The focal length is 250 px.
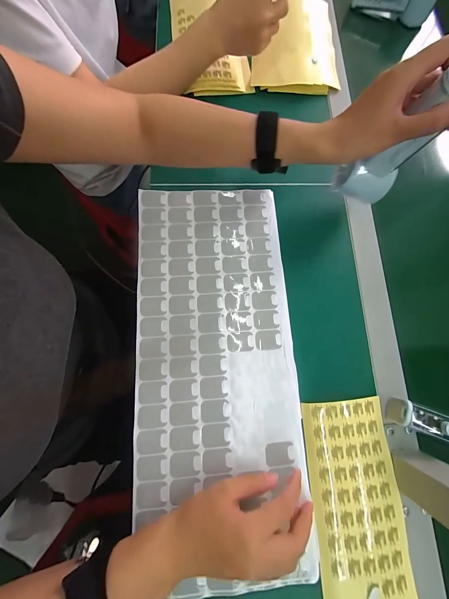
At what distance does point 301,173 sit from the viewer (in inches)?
14.37

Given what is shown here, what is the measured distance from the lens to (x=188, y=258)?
13.66 inches

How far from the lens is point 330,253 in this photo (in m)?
0.382

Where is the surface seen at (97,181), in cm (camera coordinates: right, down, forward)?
(-28.4, -27.0, 56.9)

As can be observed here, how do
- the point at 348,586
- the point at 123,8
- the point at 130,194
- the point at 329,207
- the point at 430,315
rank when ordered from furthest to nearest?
the point at 430,315 > the point at 123,8 > the point at 130,194 > the point at 329,207 > the point at 348,586

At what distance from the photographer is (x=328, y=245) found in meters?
0.384

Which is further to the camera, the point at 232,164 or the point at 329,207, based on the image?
the point at 329,207

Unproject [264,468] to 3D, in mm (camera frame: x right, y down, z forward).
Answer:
(49, 195, 291)

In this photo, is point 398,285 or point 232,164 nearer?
point 232,164

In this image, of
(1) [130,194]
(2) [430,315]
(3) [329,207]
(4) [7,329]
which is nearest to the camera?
(4) [7,329]

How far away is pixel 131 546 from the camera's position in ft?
0.790

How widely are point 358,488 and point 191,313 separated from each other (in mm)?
282

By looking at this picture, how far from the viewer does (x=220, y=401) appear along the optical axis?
0.307 m

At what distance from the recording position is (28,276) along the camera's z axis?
0.754 feet

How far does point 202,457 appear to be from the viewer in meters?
0.296

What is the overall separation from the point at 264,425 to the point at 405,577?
0.702 ft

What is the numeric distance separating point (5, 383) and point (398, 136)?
0.408 meters

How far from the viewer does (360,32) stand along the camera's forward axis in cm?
49.7

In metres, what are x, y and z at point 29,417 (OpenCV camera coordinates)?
(-0.166, 0.100, 0.227)

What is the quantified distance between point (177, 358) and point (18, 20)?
427 mm

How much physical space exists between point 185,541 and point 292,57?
677 millimetres

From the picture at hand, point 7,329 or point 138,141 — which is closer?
point 7,329

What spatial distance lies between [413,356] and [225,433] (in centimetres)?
112.6
